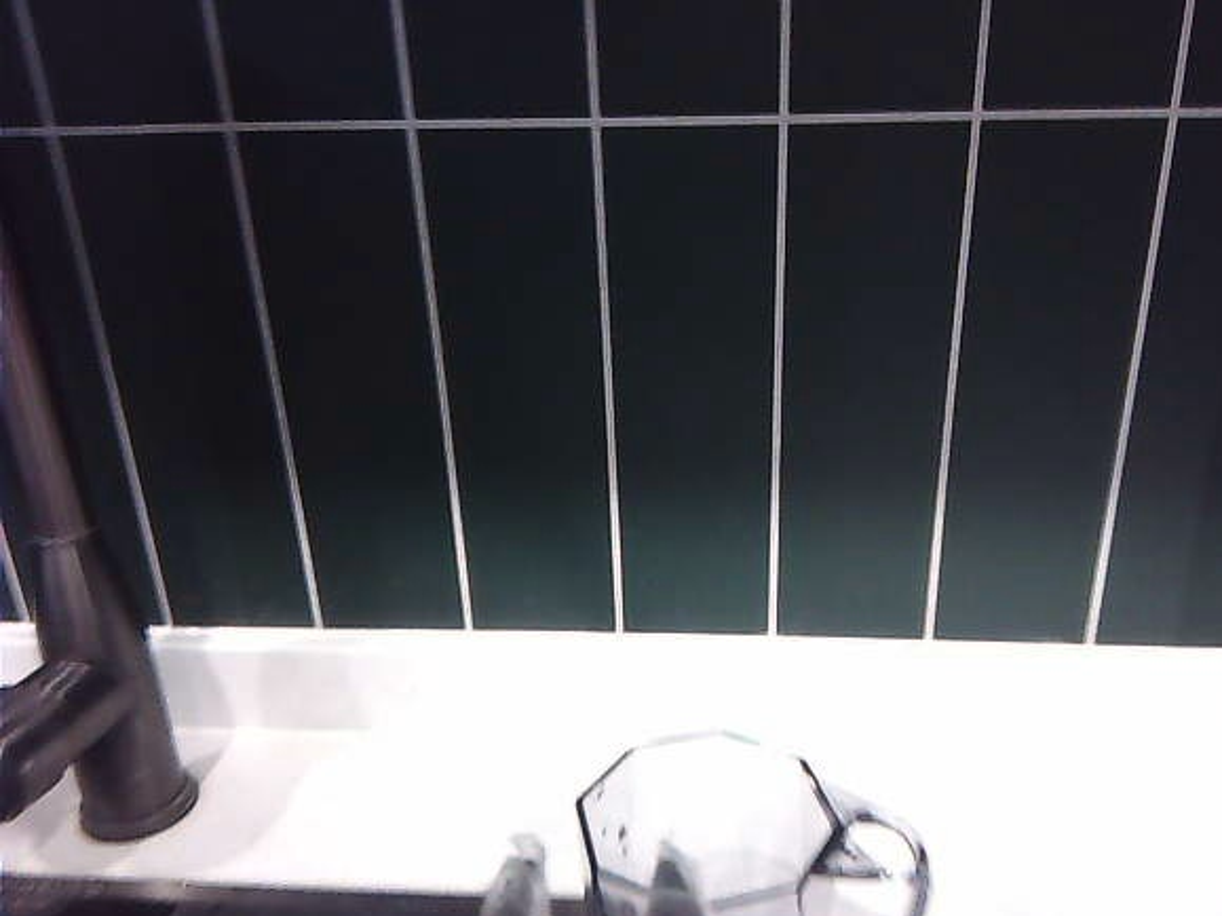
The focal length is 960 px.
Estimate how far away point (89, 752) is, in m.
0.408
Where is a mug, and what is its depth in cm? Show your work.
Position in the image: (731, 845)
Opposite edges: (589, 872), (929, 872)
Size in the image = 929 − 589 = 340 px
Physical size ≈ 10.1 cm
Distance = focal length × physical size / size in the image = 960 × 10.1 / 340 = 28.5 cm
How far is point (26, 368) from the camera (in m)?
0.358
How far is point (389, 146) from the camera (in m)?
0.400
